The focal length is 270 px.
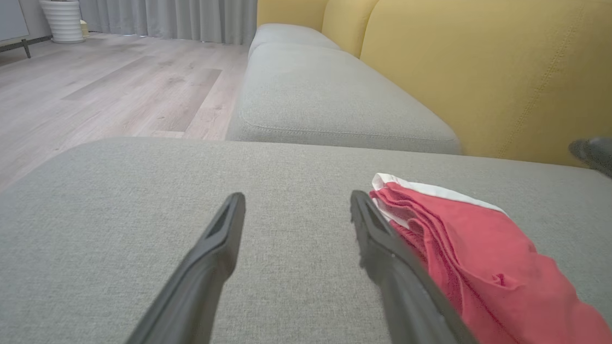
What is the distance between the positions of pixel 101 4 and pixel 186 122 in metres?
3.053

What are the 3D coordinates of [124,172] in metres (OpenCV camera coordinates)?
(-0.216, 0.001, 0.307)

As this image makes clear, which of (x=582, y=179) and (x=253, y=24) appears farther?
(x=253, y=24)

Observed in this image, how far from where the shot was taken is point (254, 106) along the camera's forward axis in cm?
62.2

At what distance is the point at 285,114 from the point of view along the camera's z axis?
0.595m

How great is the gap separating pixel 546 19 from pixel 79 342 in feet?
2.769

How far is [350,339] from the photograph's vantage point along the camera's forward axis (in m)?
0.177

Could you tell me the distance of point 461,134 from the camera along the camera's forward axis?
720 millimetres

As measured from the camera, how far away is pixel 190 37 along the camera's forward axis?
330.4cm

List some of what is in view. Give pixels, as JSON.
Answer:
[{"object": "garment", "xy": [482, 264]}]

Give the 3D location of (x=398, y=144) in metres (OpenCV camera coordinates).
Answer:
(0.209, -0.061, 0.609)

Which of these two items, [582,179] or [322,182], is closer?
[322,182]

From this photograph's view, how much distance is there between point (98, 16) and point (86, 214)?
4.106 meters

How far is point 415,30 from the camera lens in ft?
3.232

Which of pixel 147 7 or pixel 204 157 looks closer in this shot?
pixel 204 157

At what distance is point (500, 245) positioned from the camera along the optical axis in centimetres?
20.0

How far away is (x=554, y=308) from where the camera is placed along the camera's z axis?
16.2cm

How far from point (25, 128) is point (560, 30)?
178.7cm
